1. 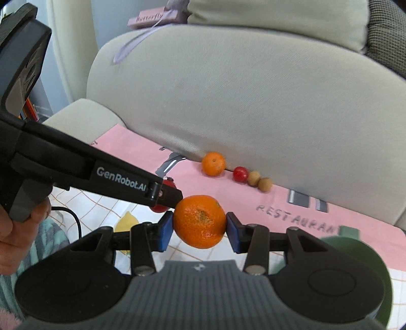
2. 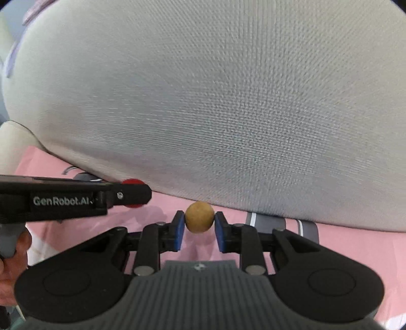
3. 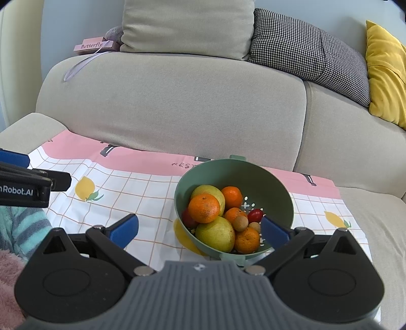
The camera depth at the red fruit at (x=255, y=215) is 333 mm.
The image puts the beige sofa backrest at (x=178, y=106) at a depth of 483 mm.
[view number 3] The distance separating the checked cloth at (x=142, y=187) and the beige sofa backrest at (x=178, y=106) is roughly 238 mm.
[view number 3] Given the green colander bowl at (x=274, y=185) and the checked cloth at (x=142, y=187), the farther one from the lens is the checked cloth.
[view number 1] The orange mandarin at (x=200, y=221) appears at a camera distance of 122 mm.
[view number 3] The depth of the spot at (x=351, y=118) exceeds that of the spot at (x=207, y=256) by 194 mm.
